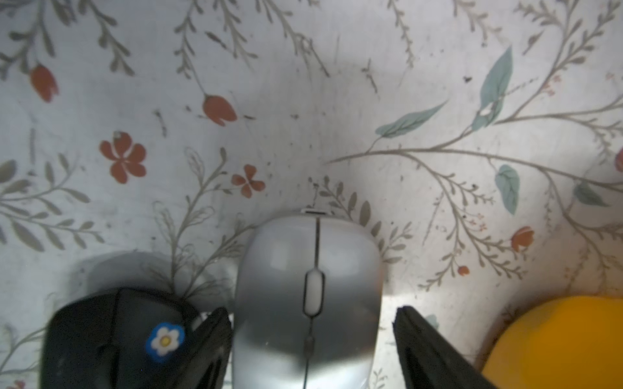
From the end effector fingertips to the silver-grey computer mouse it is 3.3 centimetres.
